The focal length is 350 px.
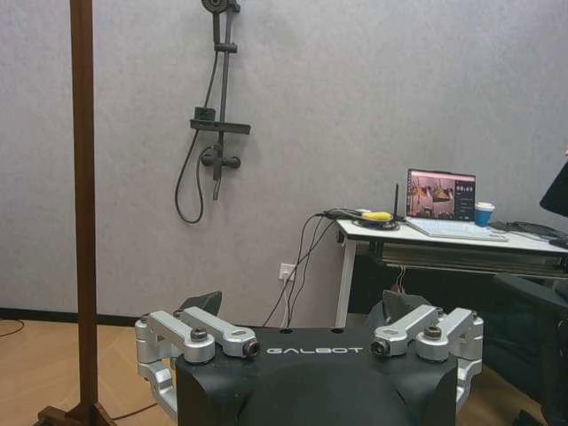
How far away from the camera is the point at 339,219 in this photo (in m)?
1.57

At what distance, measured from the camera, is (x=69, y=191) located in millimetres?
1781

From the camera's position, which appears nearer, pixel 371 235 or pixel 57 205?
pixel 371 235

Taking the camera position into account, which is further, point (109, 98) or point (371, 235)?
point (109, 98)

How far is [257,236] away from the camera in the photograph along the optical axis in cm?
185.6

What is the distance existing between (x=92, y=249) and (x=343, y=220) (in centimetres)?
98.6

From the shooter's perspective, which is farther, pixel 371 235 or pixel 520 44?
pixel 520 44

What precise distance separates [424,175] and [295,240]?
0.72m

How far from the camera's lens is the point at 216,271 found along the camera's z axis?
188.3 cm

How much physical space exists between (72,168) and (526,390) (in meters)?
2.04

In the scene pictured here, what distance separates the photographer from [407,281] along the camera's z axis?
1486 millimetres

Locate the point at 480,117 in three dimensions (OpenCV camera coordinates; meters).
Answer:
(0.994, -0.513, 1.778)

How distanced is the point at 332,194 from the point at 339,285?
493 millimetres

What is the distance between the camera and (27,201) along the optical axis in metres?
1.78

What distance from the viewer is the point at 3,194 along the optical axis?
1776 millimetres

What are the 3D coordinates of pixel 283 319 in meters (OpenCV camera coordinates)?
(-0.014, 0.562, 1.927)

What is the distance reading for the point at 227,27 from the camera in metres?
1.62

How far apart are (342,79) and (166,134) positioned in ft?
3.00

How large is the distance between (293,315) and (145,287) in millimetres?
815

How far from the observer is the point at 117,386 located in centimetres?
145.2

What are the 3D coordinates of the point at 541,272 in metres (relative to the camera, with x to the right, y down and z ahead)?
(1.112, 0.236, 1.511)
